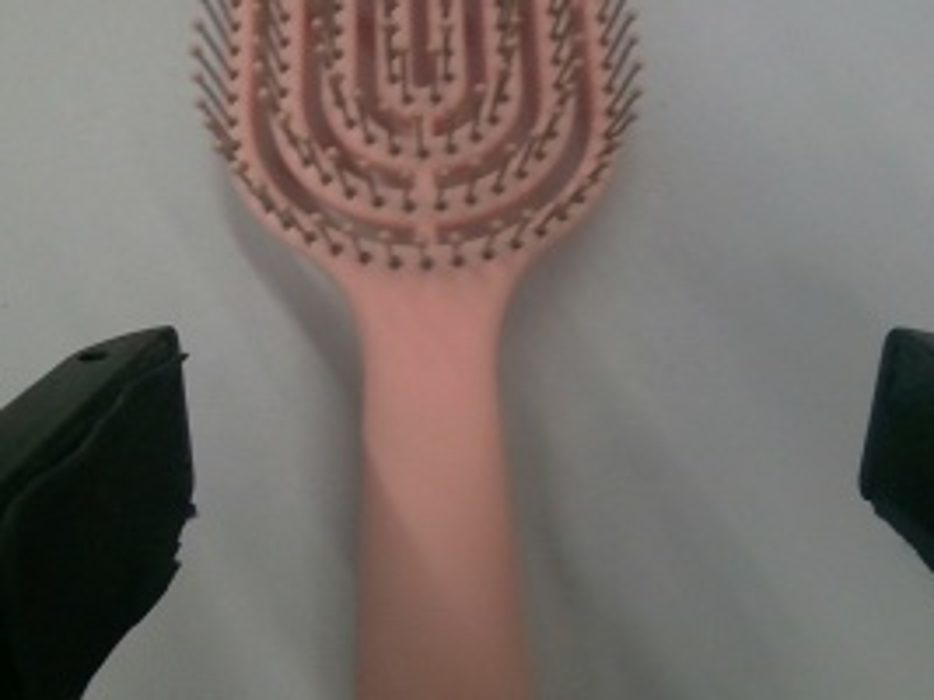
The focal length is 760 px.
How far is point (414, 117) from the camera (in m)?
0.12
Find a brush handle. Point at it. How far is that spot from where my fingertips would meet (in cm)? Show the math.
Where the fingertips would meet: at (519, 366), depth ≈ 11.2 cm
Brush handle: at (442, 642), depth ≈ 10.3 cm
Forward = object depth - fingertip depth = 10.3 - 11.2 = -0.9 cm
Right of the fingertips ≈ -1.1 cm
Down from the fingertips ≈ 3.7 cm
Distance = sqrt(forward^2 + right^2 + down^2) = sqrt((-0.9)^2 + (-1.1)^2 + 3.7^2) = 4.0 cm
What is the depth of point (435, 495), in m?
0.11
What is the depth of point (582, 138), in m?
0.12
